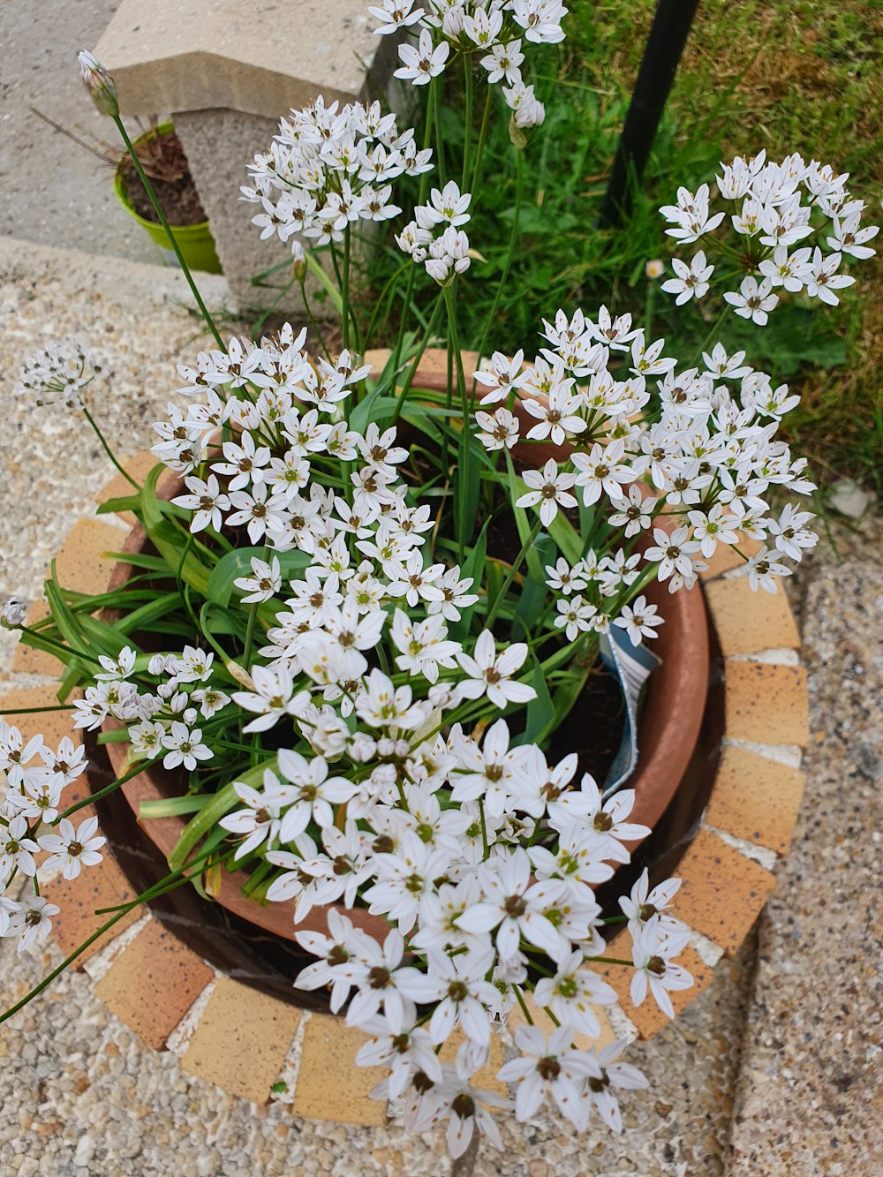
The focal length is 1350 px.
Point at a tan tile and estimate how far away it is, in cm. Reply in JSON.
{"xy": [154, 983], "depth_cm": 82.6}
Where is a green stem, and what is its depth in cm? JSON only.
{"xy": [464, 425], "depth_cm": 76.2}
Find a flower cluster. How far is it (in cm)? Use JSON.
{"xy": [649, 458], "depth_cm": 68.6}
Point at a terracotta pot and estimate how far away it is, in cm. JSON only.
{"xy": [653, 725], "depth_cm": 85.3}
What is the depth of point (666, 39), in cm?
95.2
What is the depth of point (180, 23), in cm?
107.1
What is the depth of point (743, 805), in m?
0.88
